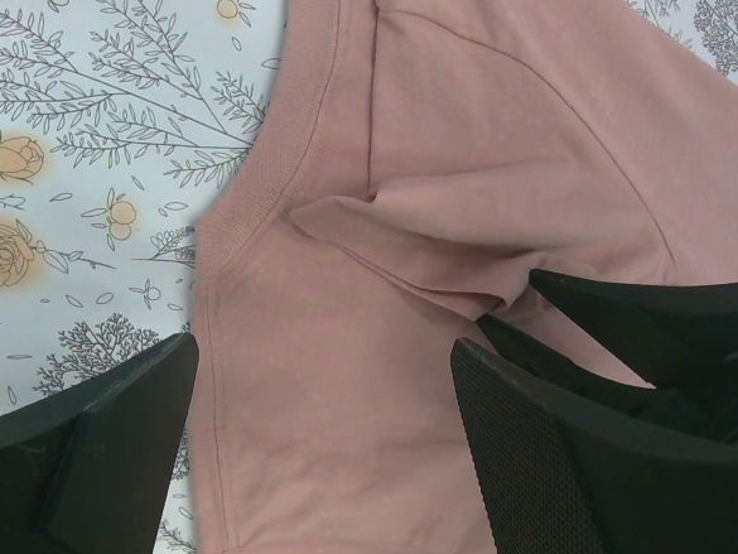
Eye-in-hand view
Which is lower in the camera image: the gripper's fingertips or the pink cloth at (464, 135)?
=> the gripper's fingertips
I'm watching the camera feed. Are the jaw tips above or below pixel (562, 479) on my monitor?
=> above
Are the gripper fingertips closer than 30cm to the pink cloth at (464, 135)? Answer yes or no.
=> yes
